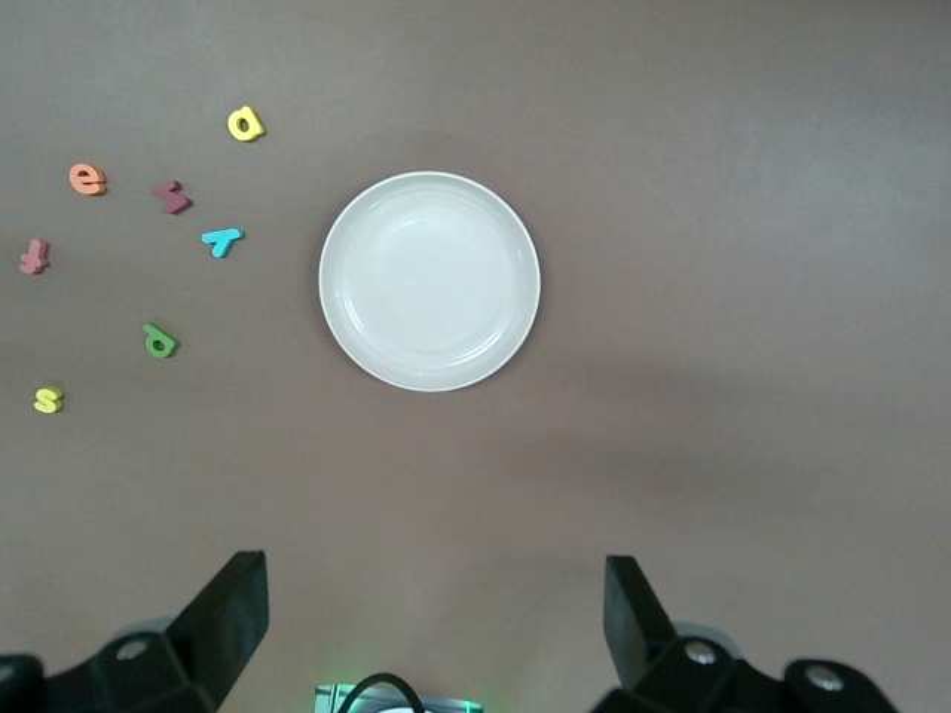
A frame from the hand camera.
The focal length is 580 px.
Gripper needs to go left or right to reach the beige plate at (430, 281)? Tell me briefly.
Looks like left.

Determine the axial distance between the fingertips and the beige plate. Tell me briefly.
38.5 cm more.

